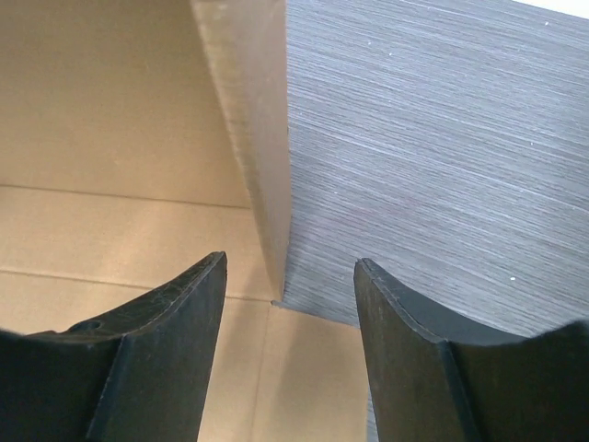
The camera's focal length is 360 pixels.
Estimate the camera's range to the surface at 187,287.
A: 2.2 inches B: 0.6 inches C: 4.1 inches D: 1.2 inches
C: 4.1 inches
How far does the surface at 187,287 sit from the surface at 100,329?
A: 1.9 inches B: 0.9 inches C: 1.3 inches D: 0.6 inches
C: 1.3 inches
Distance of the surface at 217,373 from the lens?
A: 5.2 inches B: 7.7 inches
B: 7.7 inches
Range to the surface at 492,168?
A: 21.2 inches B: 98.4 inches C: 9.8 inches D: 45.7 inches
C: 9.8 inches
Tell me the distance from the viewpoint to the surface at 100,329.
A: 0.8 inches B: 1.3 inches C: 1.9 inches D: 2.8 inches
D: 2.8 inches
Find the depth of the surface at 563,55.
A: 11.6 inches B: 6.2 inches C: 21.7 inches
A: 11.6 inches
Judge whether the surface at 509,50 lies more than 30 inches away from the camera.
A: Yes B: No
B: No
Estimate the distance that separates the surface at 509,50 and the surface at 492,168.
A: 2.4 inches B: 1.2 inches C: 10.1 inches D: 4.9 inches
D: 4.9 inches
